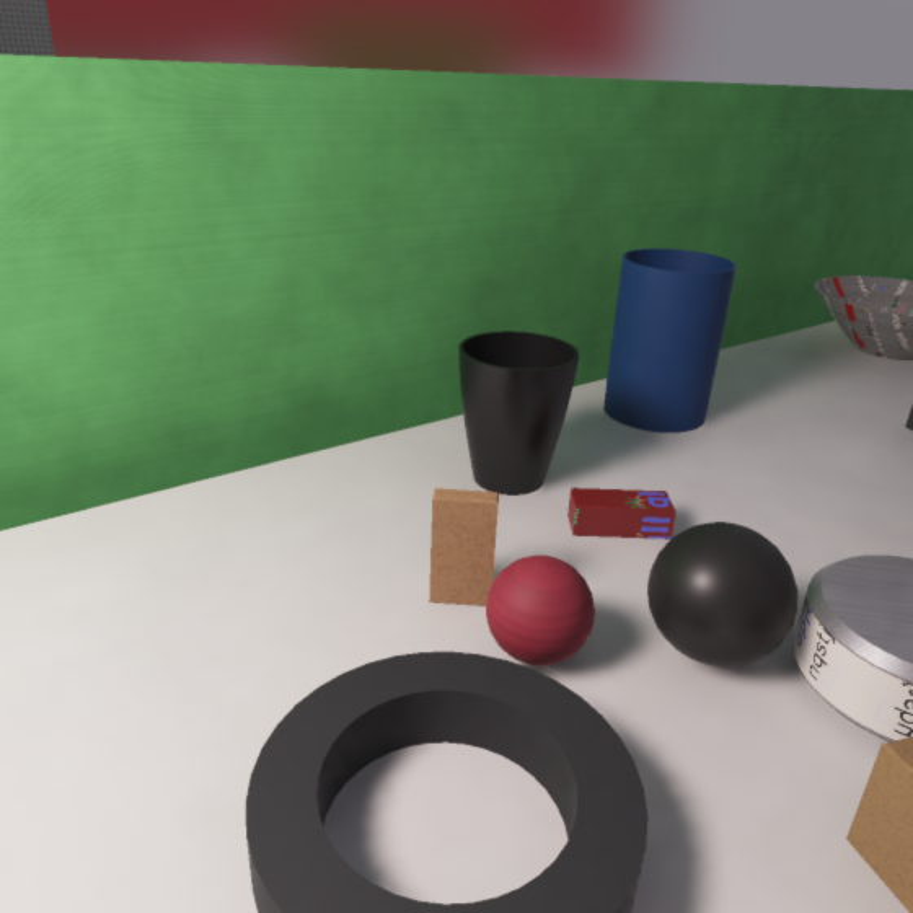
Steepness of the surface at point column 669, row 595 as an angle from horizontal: 77 deg
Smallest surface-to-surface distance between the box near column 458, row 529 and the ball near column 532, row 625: 12 millimeters
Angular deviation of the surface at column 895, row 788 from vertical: 0 deg
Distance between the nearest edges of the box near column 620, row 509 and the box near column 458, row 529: 68 millimeters
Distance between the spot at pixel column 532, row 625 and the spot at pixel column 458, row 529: 57 millimeters
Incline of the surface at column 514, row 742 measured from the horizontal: 90 deg
